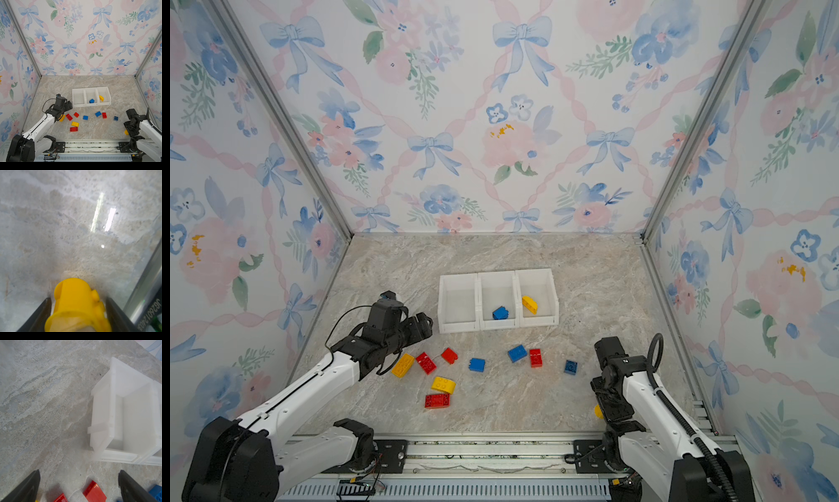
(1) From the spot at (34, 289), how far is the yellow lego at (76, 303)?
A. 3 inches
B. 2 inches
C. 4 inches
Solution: B
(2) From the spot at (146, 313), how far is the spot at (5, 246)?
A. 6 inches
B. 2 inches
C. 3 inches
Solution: A
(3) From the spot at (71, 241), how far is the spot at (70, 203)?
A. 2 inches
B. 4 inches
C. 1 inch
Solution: C
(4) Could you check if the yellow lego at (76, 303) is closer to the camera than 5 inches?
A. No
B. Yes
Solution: B
